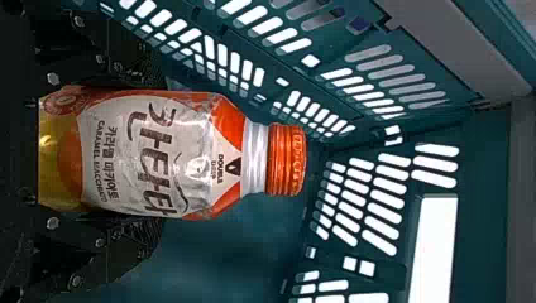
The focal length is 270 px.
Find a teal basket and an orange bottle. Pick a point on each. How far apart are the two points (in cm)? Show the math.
Teal basket: at (307, 61), depth ~ 23.1 cm
Orange bottle: at (151, 153), depth ~ 12.8 cm
Gap in the image plane ~ 11.7 cm
Depth gap = 23.1 - 12.8 = 10.3 cm
Total distance = sqrt(gap in the image plane**2 + depth gap**2) = sqrt(11.7**2 + 10.3**2) = 15.6 cm
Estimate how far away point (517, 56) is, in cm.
16.7
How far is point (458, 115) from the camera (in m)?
0.23
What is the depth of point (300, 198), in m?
0.36
